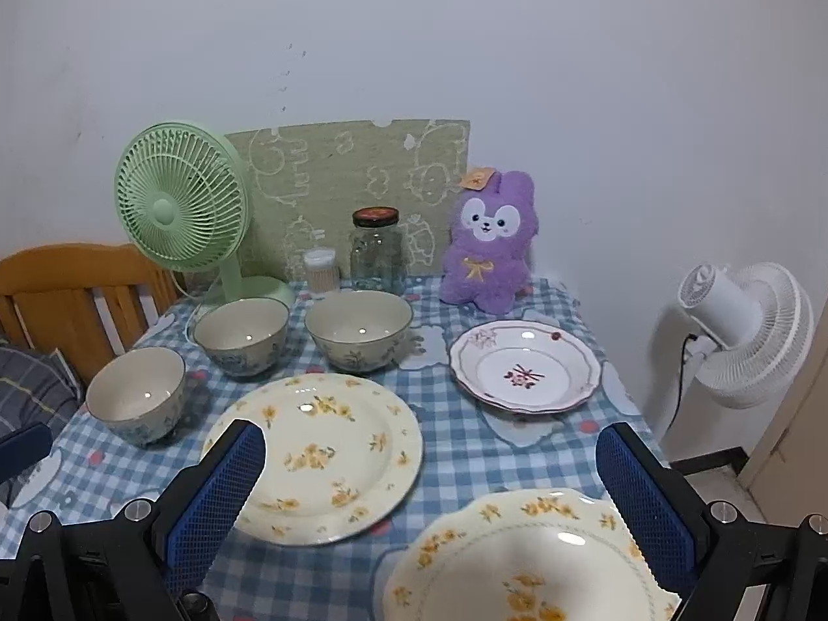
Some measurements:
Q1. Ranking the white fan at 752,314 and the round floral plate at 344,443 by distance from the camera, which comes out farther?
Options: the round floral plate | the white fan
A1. the white fan

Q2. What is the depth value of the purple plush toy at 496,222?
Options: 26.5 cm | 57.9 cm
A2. 57.9 cm

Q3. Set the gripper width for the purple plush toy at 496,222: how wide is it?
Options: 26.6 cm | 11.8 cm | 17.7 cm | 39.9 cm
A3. 11.8 cm

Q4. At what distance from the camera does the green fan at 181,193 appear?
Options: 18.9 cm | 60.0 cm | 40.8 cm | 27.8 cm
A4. 40.8 cm

